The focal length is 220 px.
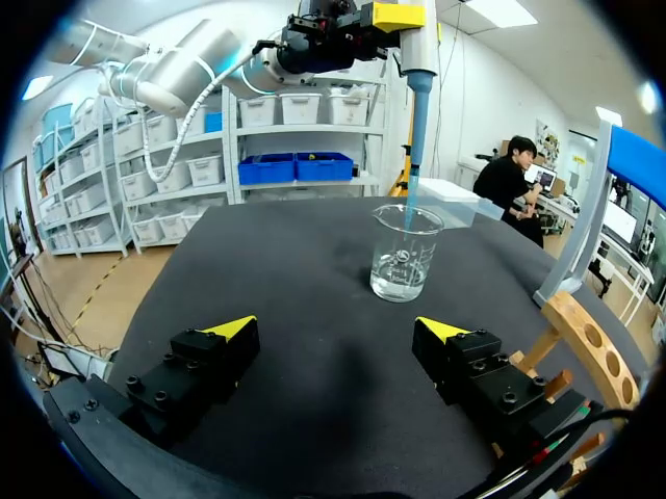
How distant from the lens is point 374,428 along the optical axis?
102 mm

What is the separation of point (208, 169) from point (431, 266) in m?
1.710

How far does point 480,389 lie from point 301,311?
0.171 m

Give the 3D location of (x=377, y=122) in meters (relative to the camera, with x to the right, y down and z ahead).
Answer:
(0.374, -1.134, 1.820)

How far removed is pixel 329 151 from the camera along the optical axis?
2.029 meters

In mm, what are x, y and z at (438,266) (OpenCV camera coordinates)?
(134, 31, 268)

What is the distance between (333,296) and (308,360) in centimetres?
7.8

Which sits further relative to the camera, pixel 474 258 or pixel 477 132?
pixel 477 132

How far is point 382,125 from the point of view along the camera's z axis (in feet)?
5.007

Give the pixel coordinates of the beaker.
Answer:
[404,253]

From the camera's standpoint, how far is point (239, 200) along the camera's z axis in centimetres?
155.0

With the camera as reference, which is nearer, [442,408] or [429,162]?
[442,408]

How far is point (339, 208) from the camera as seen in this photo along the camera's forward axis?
441mm

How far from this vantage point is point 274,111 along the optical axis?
1356mm

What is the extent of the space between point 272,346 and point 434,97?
2.606m

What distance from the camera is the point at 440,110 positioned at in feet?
6.385

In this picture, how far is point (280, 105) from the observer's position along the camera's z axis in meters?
1.376

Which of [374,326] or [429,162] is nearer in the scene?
[374,326]
